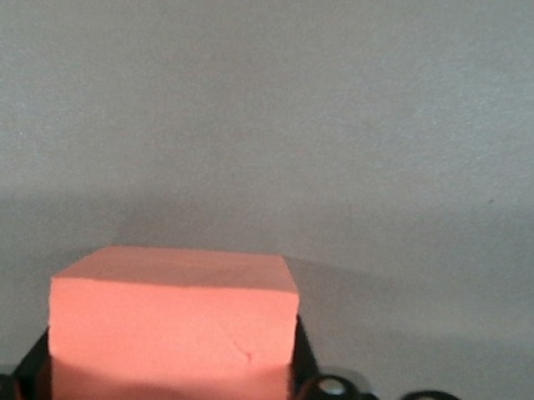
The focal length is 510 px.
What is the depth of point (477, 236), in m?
0.170
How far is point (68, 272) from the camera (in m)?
0.133
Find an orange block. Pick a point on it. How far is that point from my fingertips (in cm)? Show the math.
Where the fingertips would meet: at (176, 356), depth ≈ 16.4 cm
Orange block: at (171, 341), depth ≈ 12.5 cm
Forward = object depth - fingertip depth = 12.5 - 16.4 = -3.9 cm
Right of the fingertips ≈ 0.1 cm
Down from the fingertips ≈ -1.9 cm
Total distance = √(forward² + right² + down²) = √((-3.9)² + 0.1² + (-1.9)²) = 4.3 cm
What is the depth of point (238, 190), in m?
0.177
